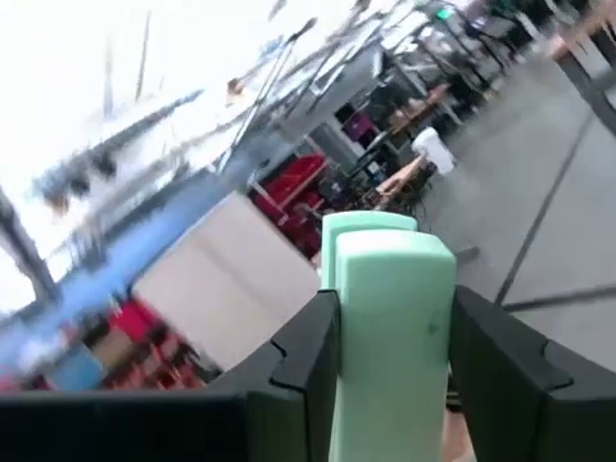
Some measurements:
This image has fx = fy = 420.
- Which one is less deep in the scene, the surface at (465, 53) or the surface at (146, 55)?
[A] the surface at (465, 53)
[B] the surface at (146, 55)
- B
- Tell me the distance from the viewpoint to the surface at (297, 132).
[A] 0.65 m
[B] 1.31 m
[C] 5.32 m
[D] 2.64 m
- C
- Which lies at the greater depth: the surface at (507, 331) or the surface at (462, 114)?
[A] the surface at (462, 114)
[B] the surface at (507, 331)
- A
- What is the distance between the camera and the surface at (60, 54)?
[A] 2.99 m
[B] 1.45 m
- A
